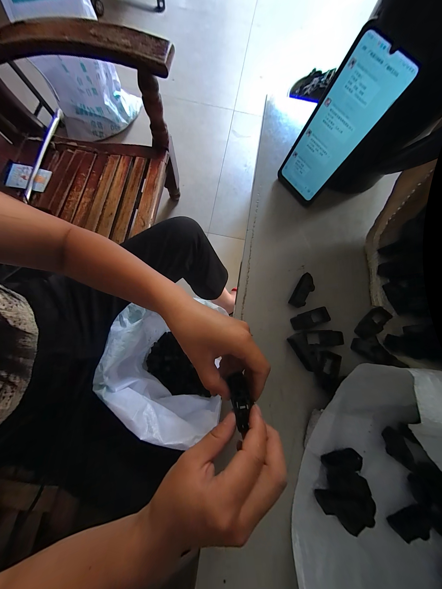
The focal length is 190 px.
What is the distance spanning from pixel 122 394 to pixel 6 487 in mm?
330

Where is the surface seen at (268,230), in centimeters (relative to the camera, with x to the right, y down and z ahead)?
(7.6, -10.3, 31.4)

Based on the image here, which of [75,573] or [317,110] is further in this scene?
[317,110]

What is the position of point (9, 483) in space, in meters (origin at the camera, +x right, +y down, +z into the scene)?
(-0.444, 0.398, 0.409)

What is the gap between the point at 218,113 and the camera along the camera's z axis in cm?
114.2

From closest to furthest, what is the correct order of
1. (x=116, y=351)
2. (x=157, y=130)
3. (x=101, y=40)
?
1. (x=116, y=351)
2. (x=101, y=40)
3. (x=157, y=130)

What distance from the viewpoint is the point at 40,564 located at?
0.597 feet

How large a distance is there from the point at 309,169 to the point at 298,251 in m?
0.12

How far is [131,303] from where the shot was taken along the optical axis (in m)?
0.40

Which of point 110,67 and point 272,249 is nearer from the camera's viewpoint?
point 272,249

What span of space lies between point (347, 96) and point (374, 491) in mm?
468

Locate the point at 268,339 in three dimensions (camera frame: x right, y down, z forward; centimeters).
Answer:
(6.8, 6.4, 27.5)

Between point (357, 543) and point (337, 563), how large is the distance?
0.106 feet

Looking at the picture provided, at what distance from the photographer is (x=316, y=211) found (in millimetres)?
327

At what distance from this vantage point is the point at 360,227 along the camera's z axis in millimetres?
328

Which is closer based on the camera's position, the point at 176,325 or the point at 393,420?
the point at 176,325

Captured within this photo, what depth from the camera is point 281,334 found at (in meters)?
0.28

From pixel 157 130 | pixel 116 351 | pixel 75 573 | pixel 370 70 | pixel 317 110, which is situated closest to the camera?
pixel 75 573

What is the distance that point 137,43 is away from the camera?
44.7 cm

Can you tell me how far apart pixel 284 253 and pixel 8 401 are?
1.457 feet

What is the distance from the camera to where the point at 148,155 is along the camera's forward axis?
64.6cm

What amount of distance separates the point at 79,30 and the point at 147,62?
0.17 m

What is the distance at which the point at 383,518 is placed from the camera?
0.23 meters
